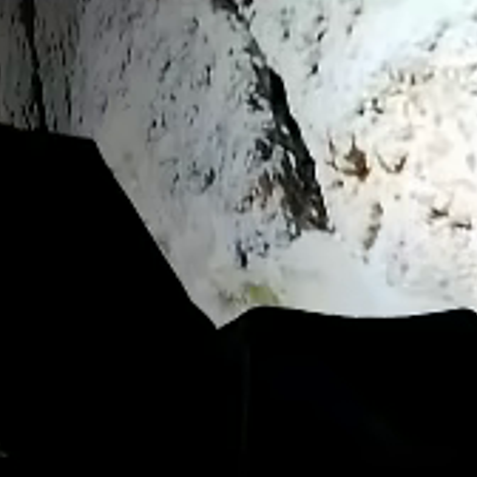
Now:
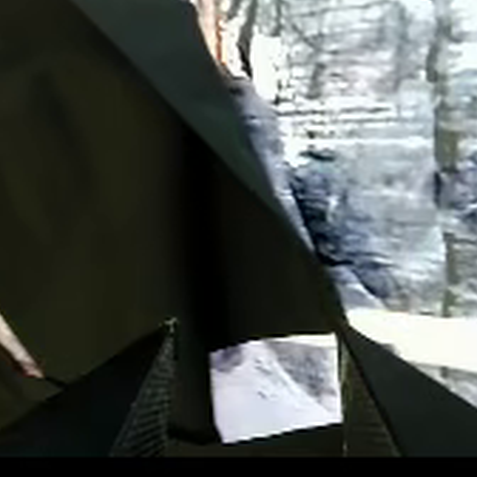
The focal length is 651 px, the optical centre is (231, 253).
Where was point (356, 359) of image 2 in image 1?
on the gripper
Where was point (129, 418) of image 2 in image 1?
on the gripper
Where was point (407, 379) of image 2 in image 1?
on the gripper
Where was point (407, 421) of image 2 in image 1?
on the gripper
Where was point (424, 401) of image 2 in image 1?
on the gripper
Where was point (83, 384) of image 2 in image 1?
on the gripper
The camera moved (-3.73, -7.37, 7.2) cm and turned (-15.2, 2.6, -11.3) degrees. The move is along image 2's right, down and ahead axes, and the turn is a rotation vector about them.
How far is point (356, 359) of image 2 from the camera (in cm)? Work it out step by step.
In image 1: it moves with the camera, so can't triangulate
Depth ≈ 14.0 cm
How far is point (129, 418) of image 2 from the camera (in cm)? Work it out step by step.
In image 1: it moves with the camera, so can't triangulate
Depth ≈ 12.1 cm
